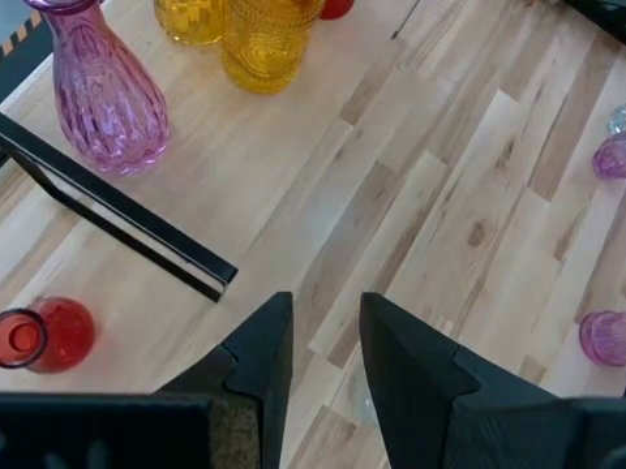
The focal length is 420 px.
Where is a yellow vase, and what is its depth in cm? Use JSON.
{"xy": [269, 25], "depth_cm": 25.7}
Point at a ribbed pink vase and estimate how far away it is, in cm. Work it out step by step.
Pixel: (110, 97)
Opposite edges: (55, 93), (142, 68)
Span in pixels = sqrt((142 - 55)**2 + (93 - 68)**2) = 91 px
Actual span ~ 4.8 cm
Distance = focal length * actual span / span in pixels = 420 * 4.8 / 91 = 22.2 cm
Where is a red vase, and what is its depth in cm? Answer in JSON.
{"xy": [37, 336], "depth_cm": 31.3}
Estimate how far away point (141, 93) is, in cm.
24.9
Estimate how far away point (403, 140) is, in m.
0.52
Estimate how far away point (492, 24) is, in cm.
58.6
